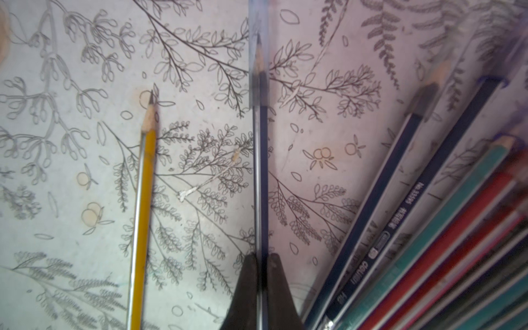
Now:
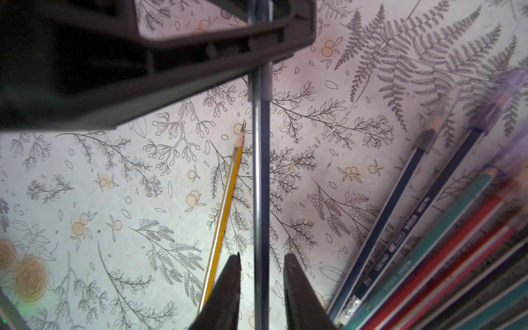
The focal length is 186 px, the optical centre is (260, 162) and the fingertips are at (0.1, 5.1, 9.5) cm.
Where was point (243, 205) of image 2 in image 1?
[170, 216]
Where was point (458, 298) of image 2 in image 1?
[450, 303]
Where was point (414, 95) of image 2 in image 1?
[412, 30]
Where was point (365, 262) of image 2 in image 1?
[342, 273]
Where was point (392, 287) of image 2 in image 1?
[374, 301]
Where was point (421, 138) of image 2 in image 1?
[418, 98]
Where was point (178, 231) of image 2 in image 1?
[79, 262]
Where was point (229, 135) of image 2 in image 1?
[134, 111]
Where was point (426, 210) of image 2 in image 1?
[418, 200]
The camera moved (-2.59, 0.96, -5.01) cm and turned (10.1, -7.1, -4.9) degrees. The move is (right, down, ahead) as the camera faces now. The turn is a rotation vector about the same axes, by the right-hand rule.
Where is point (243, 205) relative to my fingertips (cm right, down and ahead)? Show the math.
Match in image 1: (170, 216)
Lens distortion: small
Without the rotation = (170, 216) rotated by (-10.1, 7.1, 4.9) degrees = (187, 243)
Parallax in x = 187 - 243 = -56 px
Pixels from centre = 187 - 260 = -73 px
Depth = (focal length * move right - pixels from centre * move ahead) / parallax = (186 * (-2.59) - (-73) * (-5.01)) / (-56) = (-481.74 - 365.73) / (-56) = -847.47 / (-56) = 15.1 cm
Right of the camera ≈ -1.4 cm
Down from the camera ≈ 3.2 cm
Offset = (right, down, depth) - fingertips = (-1.4, 3.2, 15.1) - (0.1, 5.1, 9.5) = (-1.5, -1.9, 5.6) cm
Between the fingers? no
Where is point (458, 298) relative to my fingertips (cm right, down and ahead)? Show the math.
Match in image 1: (450, 303)
Lens distortion: small
Without the rotation = (450, 303) rotated by (-10.1, 7.1, 4.9) degrees = (534, 422)
Parallax in y = 422 - 298 = 124 px
Pixels from centre = 422 - 162 = 260 px
Depth = (focal length * move down - pixels from centre * move ahead) / parallax = (186 * 0.96 - 260 * (-5.01)) / 124 = (178.56 - (-1302.6)) / 124 = 1481.16 / 124 = 11.9 cm
Right of the camera ≈ 12.7 cm
Down from the camera ≈ 8.2 cm
Offset = (right, down, depth) - fingertips = (12.7, 8.2, 11.9) - (0.1, 5.1, 9.5) = (12.6, 3.1, 2.4) cm
Between the fingers? no
